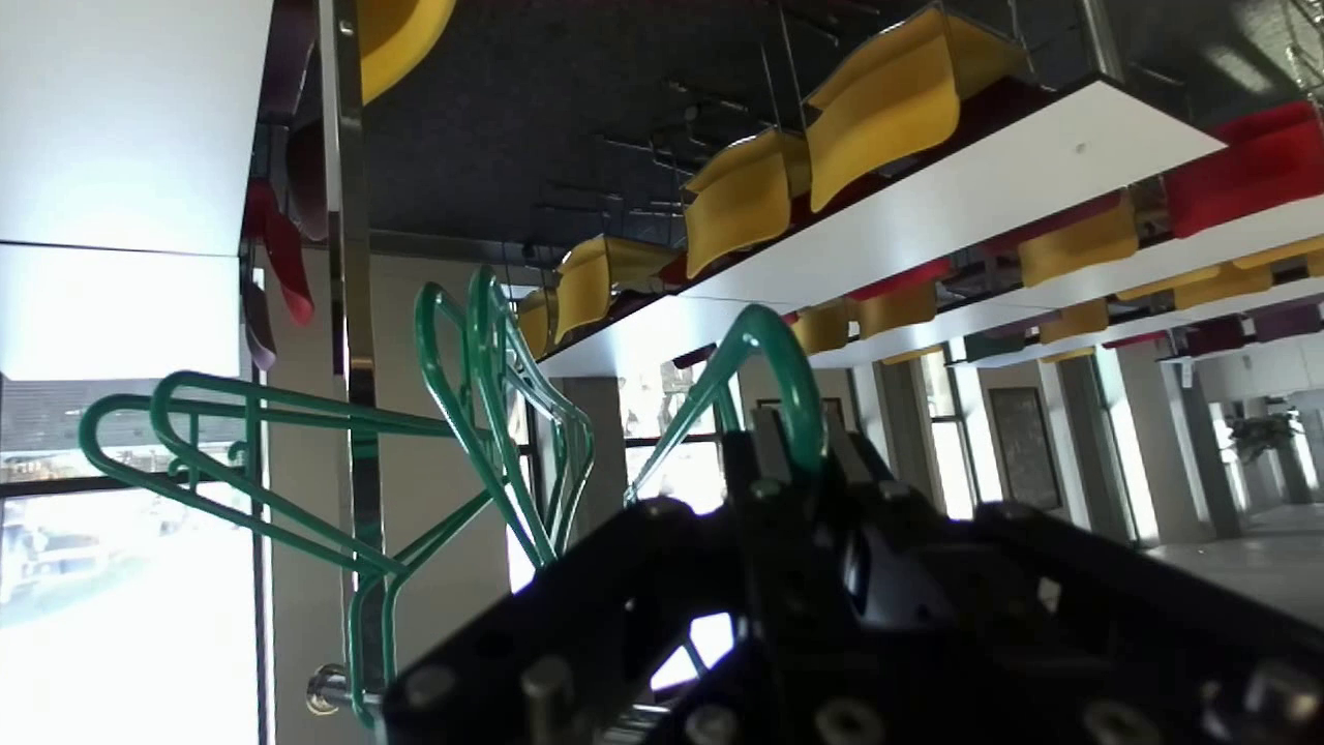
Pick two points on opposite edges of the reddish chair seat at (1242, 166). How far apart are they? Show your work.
Physical span ≈ 32.1 cm
Edges: (1228, 123), (1257, 211)
Apparent span = sqrt((1257 - 1228)^2 + (211 - 123)^2) = 93 px
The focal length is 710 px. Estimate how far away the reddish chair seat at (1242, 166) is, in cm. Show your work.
Depth = focal length * physical span / apparent span = 710 * 32.1 / 93 = 245.1 cm
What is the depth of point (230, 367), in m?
2.90
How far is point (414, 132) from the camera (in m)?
2.70
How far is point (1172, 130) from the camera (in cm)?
175.1
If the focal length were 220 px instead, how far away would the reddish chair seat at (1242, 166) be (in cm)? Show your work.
Depth = focal length * physical span / apparent span = 220 * 32.1 / 93 = 75.9 cm
